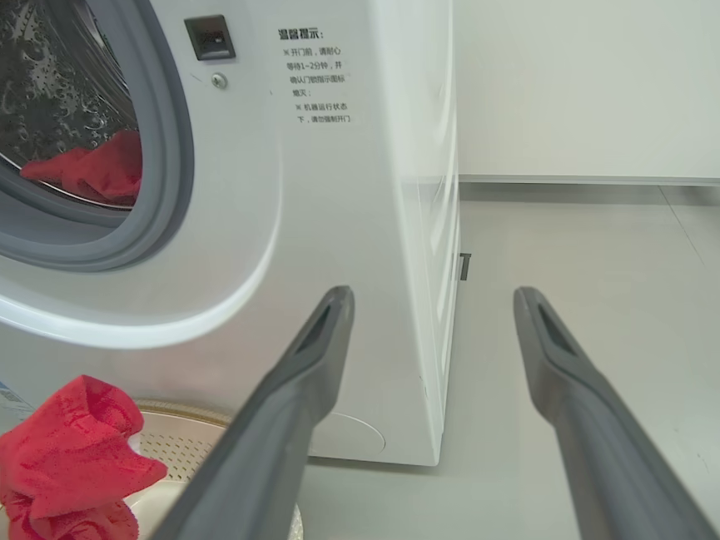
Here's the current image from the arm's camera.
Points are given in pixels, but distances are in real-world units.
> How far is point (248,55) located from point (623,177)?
83.1 centimeters
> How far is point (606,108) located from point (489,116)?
22.0 centimeters
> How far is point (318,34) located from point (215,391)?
35.0 centimeters
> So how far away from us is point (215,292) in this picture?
36.1 centimeters
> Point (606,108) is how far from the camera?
73.1 centimeters
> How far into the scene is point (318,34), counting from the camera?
20.5 centimeters
